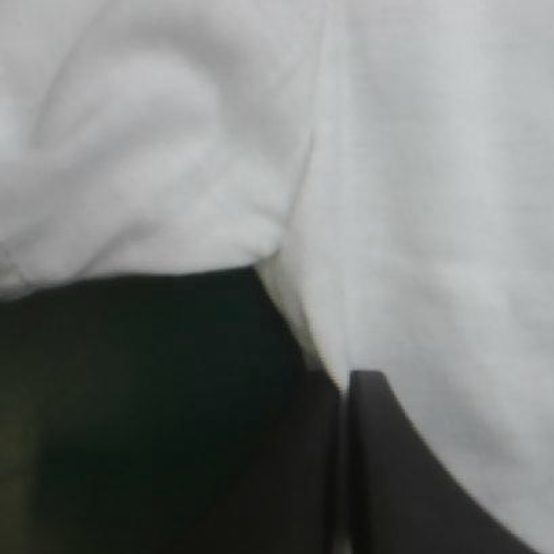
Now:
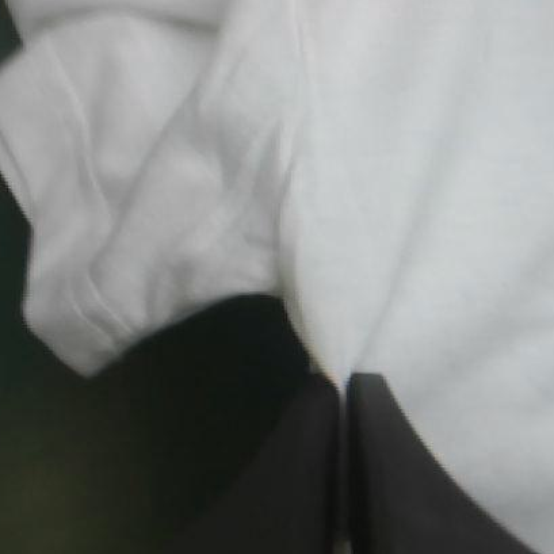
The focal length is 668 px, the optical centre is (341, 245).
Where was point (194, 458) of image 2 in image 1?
[110, 514]
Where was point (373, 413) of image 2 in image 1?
on the gripper
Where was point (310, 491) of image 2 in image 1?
on the gripper
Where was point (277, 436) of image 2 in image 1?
on the gripper
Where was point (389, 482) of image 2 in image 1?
on the gripper
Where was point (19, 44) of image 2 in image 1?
out of view
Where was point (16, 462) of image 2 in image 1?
out of view
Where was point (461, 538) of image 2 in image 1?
on the gripper
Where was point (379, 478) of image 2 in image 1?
on the gripper
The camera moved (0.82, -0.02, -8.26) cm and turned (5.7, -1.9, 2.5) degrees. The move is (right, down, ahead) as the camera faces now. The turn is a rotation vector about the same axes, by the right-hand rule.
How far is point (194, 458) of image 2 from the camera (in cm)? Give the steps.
Match in image 1: (110, 514)
Lens distortion: small
Corrected for the turn = (110, 514) rotated by (-5.7, 1.9, -2.5) degrees = (138, 601)
Shift in y = 601 - 458 = 143 px
Pixels from centre = 601 - 245 = 356 px
Depth = (focal length * move down - pixels from centre * move ahead) / shift = (668 * (-0.02) - 356 * (-8.26)) / 143 = (-13.36 - (-2940.56)) / 143 = 2927.2 / 143 = 20.5 cm
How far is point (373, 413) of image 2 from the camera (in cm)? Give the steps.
Match in image 1: it moves with the camera, so can't triangulate
Estimated depth ≈ 9.9 cm
